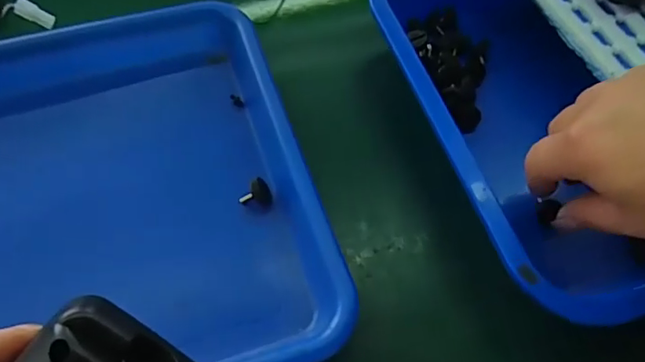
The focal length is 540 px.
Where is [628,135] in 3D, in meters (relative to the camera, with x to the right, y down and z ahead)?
(0.124, -0.019, 0.218)

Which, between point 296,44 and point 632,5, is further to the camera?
point 296,44

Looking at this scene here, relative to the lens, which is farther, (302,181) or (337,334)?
(302,181)

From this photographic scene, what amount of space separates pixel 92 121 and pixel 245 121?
96mm

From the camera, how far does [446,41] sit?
1.274 feet

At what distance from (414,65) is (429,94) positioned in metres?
0.023

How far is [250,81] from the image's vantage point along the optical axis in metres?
0.348

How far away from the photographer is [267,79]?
0.339 m

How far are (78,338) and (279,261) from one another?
157 millimetres

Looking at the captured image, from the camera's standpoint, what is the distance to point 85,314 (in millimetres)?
174

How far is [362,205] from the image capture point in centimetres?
39.3

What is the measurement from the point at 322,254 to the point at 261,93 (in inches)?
4.48

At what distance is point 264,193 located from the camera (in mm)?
315

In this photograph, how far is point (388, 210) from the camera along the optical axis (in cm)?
38.4

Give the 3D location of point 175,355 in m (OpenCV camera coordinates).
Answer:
(-0.050, 0.059, 0.182)

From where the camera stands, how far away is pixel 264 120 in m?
0.338

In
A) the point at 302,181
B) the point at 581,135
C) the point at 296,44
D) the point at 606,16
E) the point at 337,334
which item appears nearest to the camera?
the point at 581,135

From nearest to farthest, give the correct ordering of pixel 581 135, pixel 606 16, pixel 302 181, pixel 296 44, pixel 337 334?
pixel 581 135, pixel 337 334, pixel 302 181, pixel 606 16, pixel 296 44

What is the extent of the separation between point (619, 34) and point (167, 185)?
30.1 cm

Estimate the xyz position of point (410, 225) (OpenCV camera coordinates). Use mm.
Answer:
(61, 31, 372)

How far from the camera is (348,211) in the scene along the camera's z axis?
0.395 meters

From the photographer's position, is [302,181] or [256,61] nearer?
[302,181]
